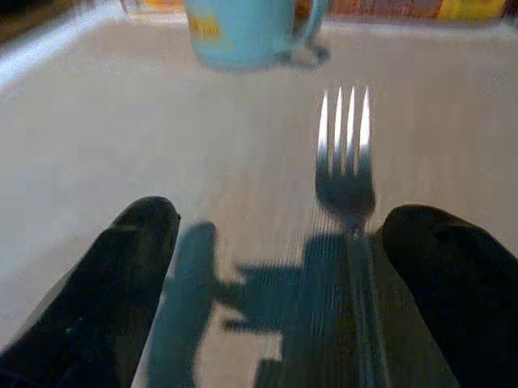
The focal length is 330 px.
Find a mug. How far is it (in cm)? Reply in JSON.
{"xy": [236, 34], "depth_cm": 19.5}
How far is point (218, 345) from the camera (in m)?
0.10
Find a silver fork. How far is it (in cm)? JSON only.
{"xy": [344, 187], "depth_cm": 14.1}
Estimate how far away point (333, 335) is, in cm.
9.7
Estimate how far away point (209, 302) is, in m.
0.11
